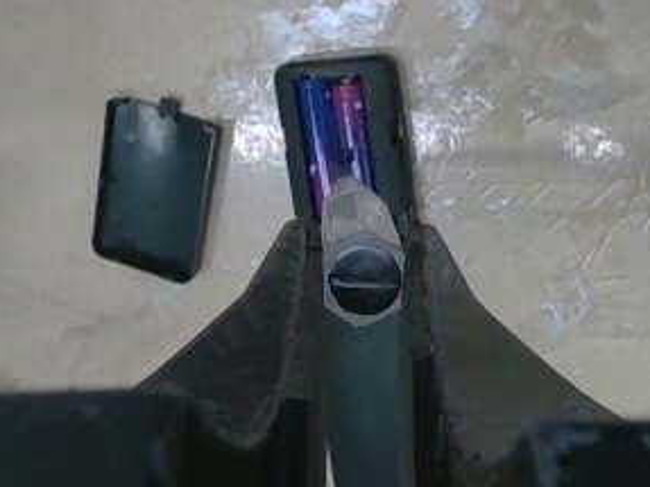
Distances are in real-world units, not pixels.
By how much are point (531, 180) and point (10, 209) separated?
18.6cm

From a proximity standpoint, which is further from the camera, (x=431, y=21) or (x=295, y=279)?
(x=431, y=21)

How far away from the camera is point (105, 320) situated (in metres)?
0.329

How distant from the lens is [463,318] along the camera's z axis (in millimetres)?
104

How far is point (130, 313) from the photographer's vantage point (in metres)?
0.324

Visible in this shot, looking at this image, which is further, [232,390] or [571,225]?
[571,225]

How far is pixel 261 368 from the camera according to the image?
0.297 ft

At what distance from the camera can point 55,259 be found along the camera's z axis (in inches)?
12.88

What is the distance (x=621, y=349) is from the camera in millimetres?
266

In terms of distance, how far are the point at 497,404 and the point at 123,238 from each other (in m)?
0.241

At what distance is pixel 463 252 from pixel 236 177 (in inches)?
3.01

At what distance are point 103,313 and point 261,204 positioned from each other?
0.080 m

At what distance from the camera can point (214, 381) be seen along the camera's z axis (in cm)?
8.7

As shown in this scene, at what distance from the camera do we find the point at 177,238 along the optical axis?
29.8 centimetres

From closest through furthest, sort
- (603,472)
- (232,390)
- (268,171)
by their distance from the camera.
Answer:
(603,472) → (232,390) → (268,171)

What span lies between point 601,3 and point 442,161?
65mm

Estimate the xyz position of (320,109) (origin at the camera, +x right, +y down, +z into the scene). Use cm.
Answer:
(-0.1, -3.9, 26.0)

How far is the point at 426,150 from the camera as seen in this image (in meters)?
0.264

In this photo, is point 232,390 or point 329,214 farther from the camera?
point 329,214

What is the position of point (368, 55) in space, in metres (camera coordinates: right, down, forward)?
(0.012, -0.055, 0.254)

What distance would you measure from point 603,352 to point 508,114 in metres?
0.078

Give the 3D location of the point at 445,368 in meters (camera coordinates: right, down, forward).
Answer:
(0.012, 0.012, 0.090)

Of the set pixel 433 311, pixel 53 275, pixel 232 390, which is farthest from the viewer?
pixel 53 275
